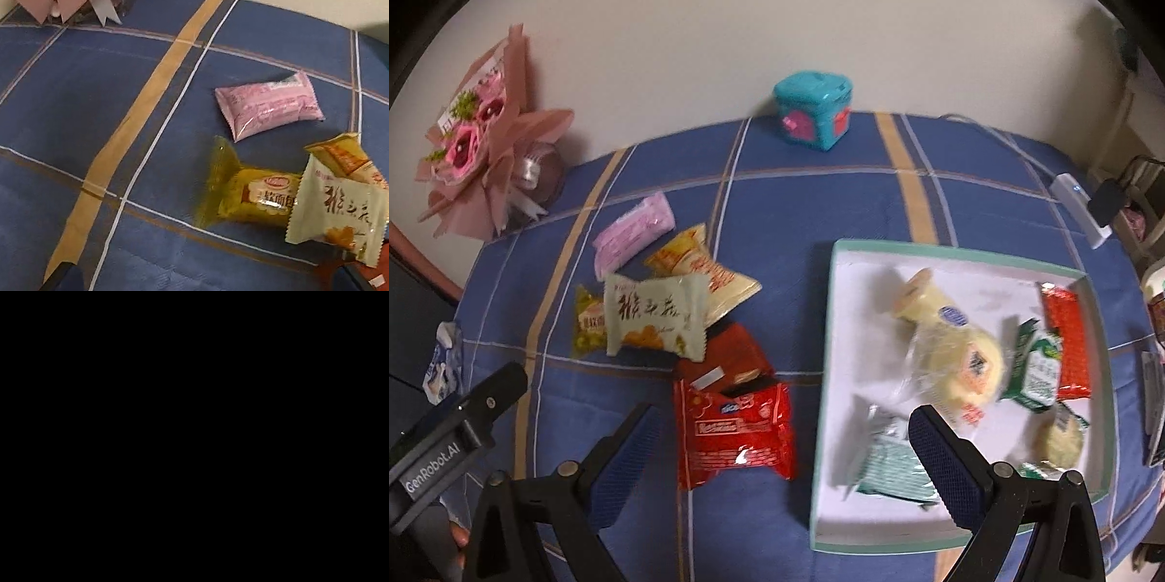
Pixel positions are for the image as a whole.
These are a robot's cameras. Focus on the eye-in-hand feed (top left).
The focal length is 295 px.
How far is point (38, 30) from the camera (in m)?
0.389
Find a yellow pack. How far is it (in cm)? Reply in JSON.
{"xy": [255, 194], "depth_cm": 21.1}
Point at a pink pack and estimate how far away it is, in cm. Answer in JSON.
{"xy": [269, 104], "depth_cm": 27.0}
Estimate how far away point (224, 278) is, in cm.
22.9
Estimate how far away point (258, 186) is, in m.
0.212
